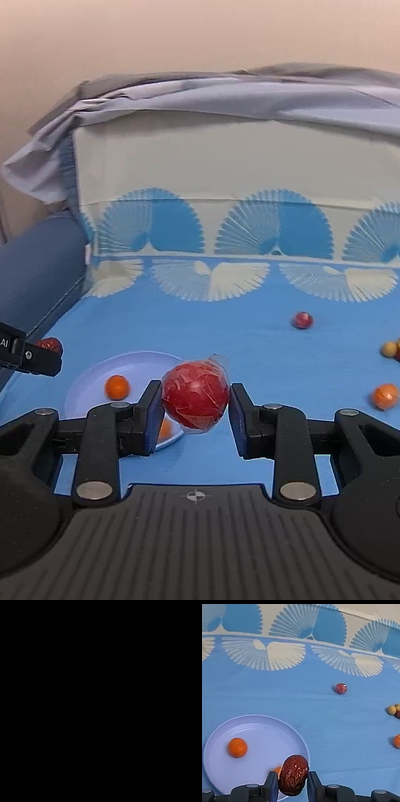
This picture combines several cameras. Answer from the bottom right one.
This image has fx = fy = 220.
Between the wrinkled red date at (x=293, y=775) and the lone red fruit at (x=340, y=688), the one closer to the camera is the wrinkled red date.
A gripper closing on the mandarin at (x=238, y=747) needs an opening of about 4.0 cm.
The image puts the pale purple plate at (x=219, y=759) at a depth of 38.7 cm.
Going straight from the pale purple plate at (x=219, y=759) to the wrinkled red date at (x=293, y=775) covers 28.0 cm.
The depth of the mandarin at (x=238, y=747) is 39.4 cm.
